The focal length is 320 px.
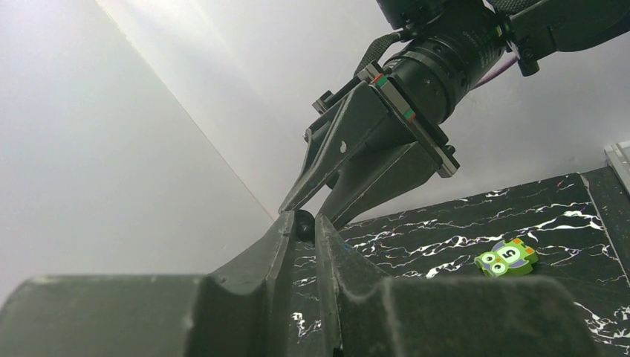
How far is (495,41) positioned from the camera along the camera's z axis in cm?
21.7

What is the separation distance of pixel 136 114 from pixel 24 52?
0.660 feet

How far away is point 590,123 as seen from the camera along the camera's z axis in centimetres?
50.5

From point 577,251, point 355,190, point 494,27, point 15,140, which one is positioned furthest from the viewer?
point 15,140

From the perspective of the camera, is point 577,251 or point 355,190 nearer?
point 355,190

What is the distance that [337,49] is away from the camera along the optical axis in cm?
57.0

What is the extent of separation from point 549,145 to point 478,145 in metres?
0.108

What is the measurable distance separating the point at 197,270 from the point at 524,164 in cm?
64.7

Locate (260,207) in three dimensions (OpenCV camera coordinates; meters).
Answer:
(-0.138, 0.071, 0.916)

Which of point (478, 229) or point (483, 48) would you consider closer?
point (483, 48)

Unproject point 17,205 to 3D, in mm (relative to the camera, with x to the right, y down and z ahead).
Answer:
(-463, 38, 506)

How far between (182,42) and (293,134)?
0.301 meters

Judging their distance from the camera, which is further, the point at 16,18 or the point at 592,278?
the point at 16,18

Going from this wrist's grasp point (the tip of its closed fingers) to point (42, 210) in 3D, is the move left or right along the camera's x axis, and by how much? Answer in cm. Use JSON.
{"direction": "left", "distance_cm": 44.1}

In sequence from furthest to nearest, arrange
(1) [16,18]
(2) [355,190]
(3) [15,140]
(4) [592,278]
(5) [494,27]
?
(1) [16,18], (3) [15,140], (4) [592,278], (5) [494,27], (2) [355,190]

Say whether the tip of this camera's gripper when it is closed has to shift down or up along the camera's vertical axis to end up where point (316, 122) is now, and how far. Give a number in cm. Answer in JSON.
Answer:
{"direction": "up", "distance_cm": 6.0}

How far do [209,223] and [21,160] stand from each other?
370mm

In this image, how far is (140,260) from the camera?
63.2 centimetres

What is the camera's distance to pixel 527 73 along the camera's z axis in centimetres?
20.9

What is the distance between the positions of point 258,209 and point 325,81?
43.3 centimetres

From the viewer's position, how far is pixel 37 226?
1.704 ft

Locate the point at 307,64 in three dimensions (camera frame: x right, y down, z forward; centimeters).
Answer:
(-0.3, -22.2, 60.7)

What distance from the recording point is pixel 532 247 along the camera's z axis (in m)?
0.466

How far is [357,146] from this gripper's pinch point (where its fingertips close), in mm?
50

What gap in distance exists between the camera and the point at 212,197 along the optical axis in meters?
0.800

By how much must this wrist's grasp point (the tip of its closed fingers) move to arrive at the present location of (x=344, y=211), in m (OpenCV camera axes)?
(0.021, -0.002, 0.019)

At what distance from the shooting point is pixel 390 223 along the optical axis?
69.5 cm
